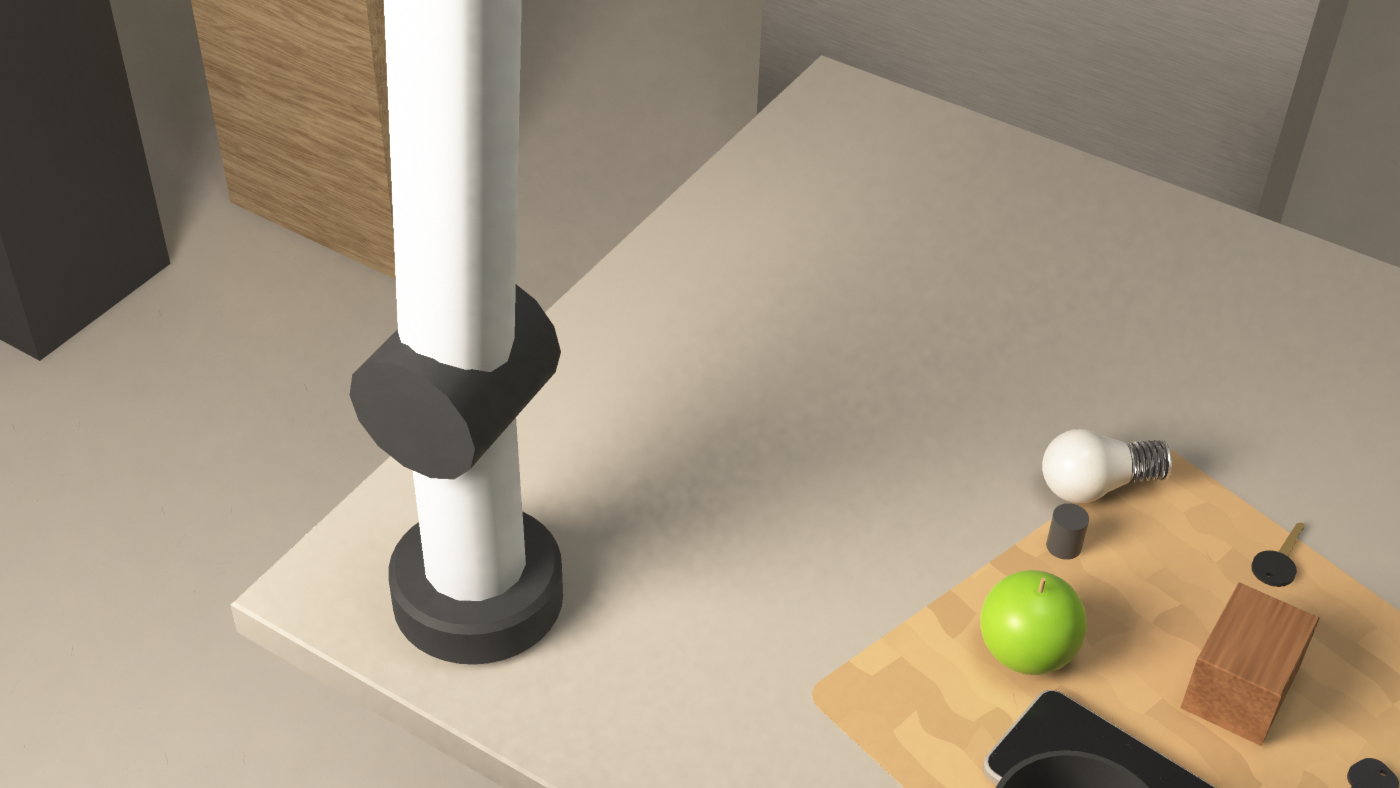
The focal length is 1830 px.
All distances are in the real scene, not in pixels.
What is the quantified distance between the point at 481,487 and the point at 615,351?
0.283 m

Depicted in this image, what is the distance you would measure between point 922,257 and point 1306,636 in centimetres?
42.1

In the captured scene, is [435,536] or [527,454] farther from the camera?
[527,454]

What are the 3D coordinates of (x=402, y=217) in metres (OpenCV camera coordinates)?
(-0.139, -0.082, 0.854)

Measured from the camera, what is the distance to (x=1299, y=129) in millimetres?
2196

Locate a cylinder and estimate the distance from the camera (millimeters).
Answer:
(1067, 531), 1098 millimeters

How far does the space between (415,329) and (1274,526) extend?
0.564 m

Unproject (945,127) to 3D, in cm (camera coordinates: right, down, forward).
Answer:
(19.3, -20.9, 143.5)

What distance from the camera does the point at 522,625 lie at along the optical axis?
3.394 ft

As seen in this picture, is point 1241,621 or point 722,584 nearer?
point 1241,621

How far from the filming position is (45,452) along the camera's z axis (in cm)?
224.2

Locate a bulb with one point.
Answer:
(1101, 464)

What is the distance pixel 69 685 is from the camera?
78.42 inches

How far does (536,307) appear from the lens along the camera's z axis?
95.0 cm

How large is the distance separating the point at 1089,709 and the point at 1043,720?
2.9 centimetres

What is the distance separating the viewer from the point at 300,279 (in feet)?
8.156

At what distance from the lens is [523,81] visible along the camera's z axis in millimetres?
2835

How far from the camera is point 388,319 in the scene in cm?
243.2
